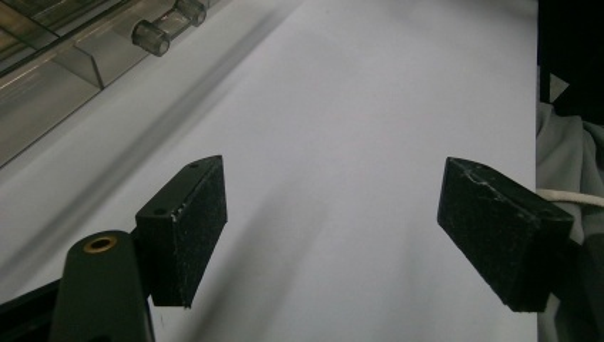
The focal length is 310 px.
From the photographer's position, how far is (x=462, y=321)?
0.144m

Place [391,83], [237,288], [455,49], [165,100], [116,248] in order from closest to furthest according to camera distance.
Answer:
[116,248] → [237,288] → [165,100] → [391,83] → [455,49]

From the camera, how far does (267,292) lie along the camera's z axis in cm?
13.0

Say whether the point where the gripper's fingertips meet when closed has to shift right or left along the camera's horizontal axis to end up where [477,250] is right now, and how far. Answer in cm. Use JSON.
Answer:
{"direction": "right", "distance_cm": 3.8}

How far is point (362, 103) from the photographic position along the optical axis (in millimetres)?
198

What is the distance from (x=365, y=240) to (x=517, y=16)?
31.5 cm

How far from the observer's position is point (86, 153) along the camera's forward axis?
0.141 metres

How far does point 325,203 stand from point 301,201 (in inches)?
0.49

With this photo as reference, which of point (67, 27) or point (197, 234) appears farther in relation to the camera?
point (67, 27)

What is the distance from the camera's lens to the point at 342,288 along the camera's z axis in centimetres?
13.8

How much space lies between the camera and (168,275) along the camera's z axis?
0.069 meters

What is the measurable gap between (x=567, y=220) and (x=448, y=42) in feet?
0.773

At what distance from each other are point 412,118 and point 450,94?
47 mm

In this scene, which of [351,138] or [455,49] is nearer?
[351,138]

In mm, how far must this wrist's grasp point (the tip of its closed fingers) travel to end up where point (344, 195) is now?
52

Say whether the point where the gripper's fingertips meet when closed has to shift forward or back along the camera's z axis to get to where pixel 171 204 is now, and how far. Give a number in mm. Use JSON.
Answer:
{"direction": "back", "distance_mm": 41}

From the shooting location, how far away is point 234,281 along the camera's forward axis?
129 millimetres

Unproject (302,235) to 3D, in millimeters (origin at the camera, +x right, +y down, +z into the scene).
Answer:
(0, 30, 146)

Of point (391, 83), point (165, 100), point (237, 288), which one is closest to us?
point (237, 288)

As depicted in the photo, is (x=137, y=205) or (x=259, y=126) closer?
(x=137, y=205)

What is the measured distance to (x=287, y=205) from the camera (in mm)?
151

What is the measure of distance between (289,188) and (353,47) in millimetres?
127

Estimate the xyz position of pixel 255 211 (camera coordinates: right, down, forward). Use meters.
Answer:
(-0.022, 0.019, 0.146)

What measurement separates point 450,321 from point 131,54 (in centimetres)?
18.2

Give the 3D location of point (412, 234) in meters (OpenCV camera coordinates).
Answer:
(0.057, 0.033, 0.160)

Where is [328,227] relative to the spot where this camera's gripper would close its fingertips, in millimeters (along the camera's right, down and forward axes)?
(3, 25, 39)

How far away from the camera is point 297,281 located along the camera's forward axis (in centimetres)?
13.5
